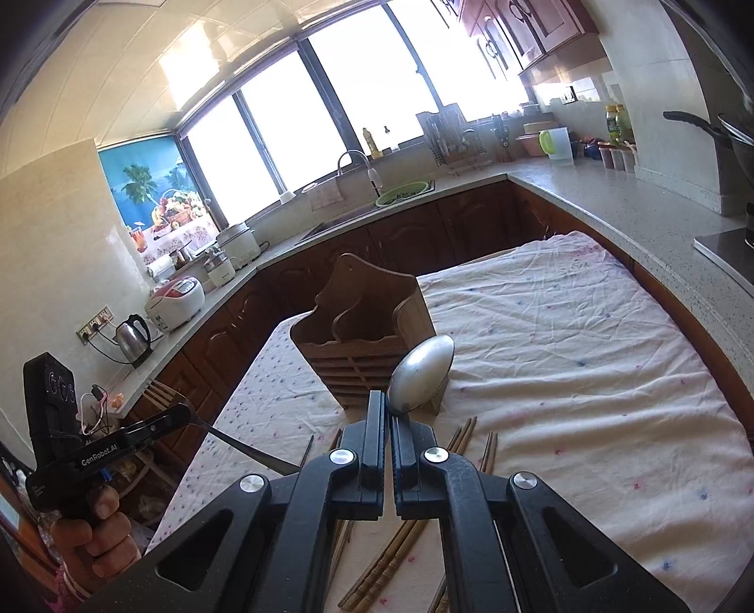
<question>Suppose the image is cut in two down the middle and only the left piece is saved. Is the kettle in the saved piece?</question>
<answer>yes</answer>
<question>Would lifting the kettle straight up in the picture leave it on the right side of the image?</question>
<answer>no</answer>
